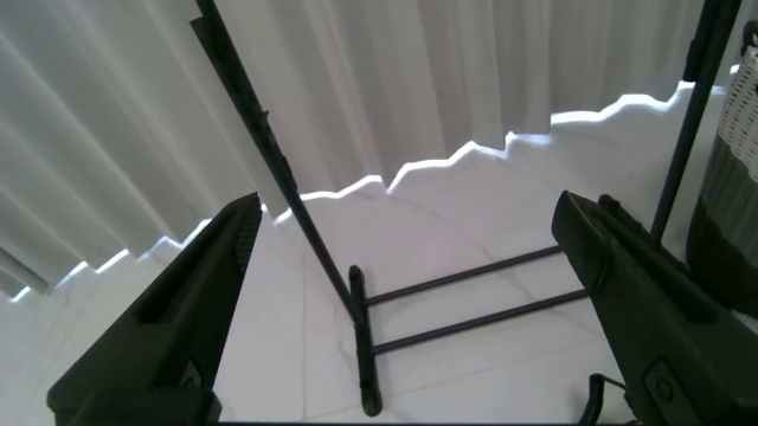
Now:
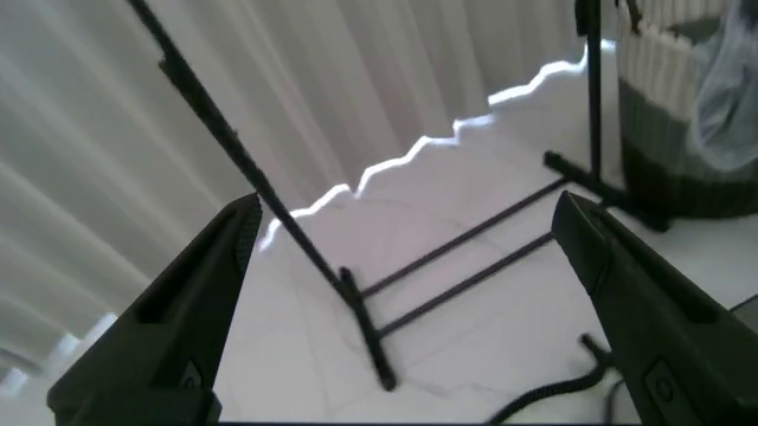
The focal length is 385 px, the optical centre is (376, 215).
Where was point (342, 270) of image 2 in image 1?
[353, 268]
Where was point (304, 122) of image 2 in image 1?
[350, 104]
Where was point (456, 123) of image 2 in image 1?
[510, 136]
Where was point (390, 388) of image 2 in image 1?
[372, 414]
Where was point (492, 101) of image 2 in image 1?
[554, 120]
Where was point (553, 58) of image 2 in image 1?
[637, 90]
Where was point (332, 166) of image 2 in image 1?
[370, 155]
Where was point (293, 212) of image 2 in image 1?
[319, 192]
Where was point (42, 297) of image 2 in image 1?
[61, 223]
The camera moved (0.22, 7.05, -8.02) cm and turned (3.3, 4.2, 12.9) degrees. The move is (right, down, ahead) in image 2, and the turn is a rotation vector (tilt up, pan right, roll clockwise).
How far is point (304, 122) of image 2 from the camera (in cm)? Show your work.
Same point in image 1: (350, 104)
Lens distortion: small
With the camera's turn undone = (350, 104) rotated by (-3.3, -4.2, -12.9) degrees = (301, 138)
Parallax in y = 138 - 122 = 16 px
Pixels from centre = 138 - 215 = -77 px
Depth = (focal length * move down - pixels from centre * move ahead) / parallax = (385 * 7.05 - (-77) * (-8.02)) / 16 = (2714.25 - 617.54) / 16 = 2096.71 / 16 = 131.0 cm
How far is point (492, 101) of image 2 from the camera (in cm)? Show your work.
Same point in image 1: (554, 120)
Lens distortion: small
With the camera's turn undone = (554, 120) rotated by (-3.3, -4.2, -12.9) degrees = (497, 113)
Parallax in y = 113 - 101 = 12 px
Pixels from centre = 113 - 215 = -102 px
Depth = (focal length * move down - pixels from centre * move ahead) / parallax = (385 * 7.05 - (-102) * (-8.02)) / 12 = (2714.25 - 818.04) / 12 = 1896.21 / 12 = 158.0 cm
